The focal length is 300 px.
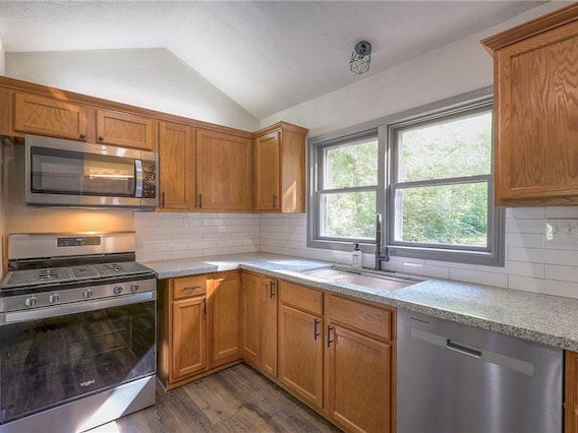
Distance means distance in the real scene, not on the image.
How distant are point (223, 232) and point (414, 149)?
206cm

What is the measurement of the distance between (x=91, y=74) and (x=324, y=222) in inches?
92.7

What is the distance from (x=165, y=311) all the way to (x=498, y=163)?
236cm

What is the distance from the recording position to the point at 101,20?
2135mm

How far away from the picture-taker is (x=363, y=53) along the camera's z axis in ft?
6.84

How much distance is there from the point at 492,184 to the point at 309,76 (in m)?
1.67

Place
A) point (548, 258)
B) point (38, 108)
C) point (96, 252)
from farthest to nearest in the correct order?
point (96, 252), point (38, 108), point (548, 258)

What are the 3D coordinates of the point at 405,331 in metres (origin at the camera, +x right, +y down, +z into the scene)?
(0.58, 0.57, 1.46)

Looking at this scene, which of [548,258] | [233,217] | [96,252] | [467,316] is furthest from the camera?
[233,217]

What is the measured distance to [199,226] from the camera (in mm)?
3091

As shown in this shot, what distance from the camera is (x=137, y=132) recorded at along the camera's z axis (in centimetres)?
243

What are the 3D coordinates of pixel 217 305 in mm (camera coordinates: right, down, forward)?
(-595, 744, 2520)

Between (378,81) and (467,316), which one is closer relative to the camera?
(467,316)

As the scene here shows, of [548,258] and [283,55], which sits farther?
[283,55]

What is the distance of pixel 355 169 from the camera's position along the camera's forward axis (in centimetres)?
268

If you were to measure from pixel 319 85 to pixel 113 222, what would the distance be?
213 centimetres

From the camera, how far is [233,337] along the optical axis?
264 cm

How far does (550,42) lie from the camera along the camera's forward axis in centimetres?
125

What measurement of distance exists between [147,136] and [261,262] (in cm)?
141

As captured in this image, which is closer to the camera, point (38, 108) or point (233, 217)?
point (38, 108)

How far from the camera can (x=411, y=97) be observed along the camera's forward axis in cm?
213

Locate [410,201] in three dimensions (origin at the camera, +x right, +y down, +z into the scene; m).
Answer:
(0.93, -0.11, 2.26)

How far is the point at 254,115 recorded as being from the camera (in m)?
3.45
